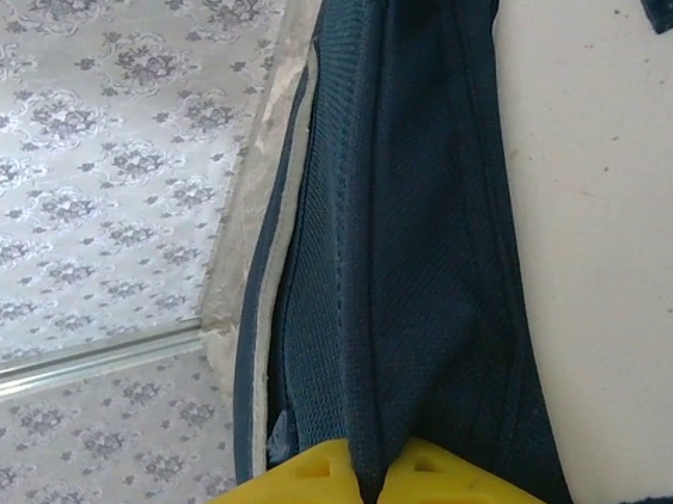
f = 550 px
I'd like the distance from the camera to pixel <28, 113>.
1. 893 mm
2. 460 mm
2.
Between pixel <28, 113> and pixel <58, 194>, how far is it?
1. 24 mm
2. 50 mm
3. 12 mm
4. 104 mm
4.
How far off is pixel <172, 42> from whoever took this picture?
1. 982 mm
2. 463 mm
2.
